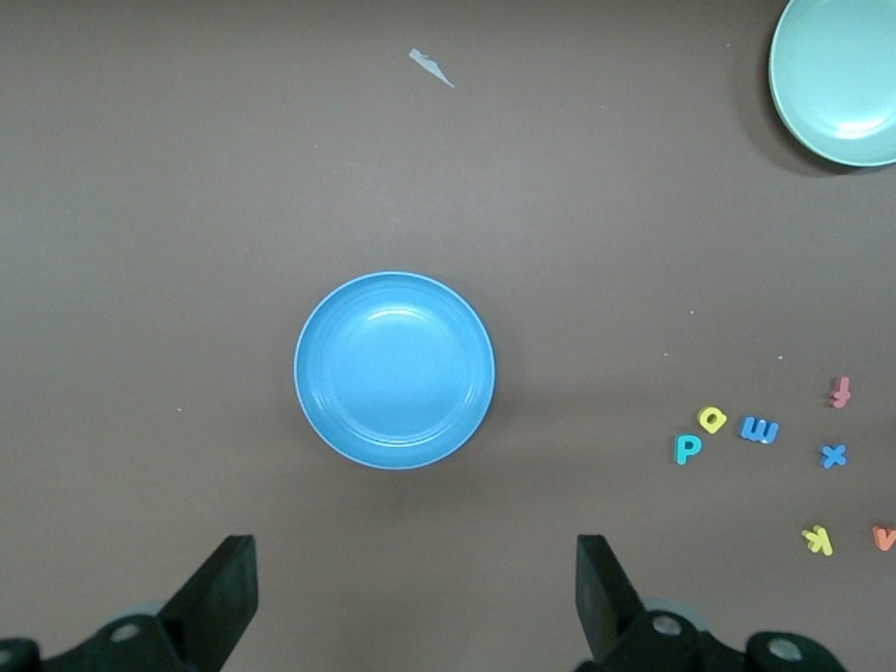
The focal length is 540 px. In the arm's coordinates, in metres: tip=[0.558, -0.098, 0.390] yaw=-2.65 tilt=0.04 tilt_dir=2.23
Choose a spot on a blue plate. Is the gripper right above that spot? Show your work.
Blue plate: pixel (394, 370)
Going straight down, the gripper lands at: (439, 353)
Error right in the picture ≈ -0.046 m
Error up in the picture ≈ -0.016 m
Picture right, in the arm's axes = (cos(yaw), sin(yaw)) = (cos(-2.65), sin(-2.65)) = (-0.882, -0.472)
Picture up, in the arm's axes = (-sin(yaw), cos(yaw)) = (0.472, -0.882)
Move = error right × picture right + error up × picture up = -0.046 × (-0.882, -0.472) + (-0.016) × (0.472, -0.882) = (0.033, 0.036) m
New position = tip + move = (0.558, -0.098) + (0.033, 0.036) = (0.591, -0.062) m
Length of the move = √(0.033² + 0.036²) = 0.049 m
Lined up (within 0.02 m)? 0.049 ≥ 0.02, so no
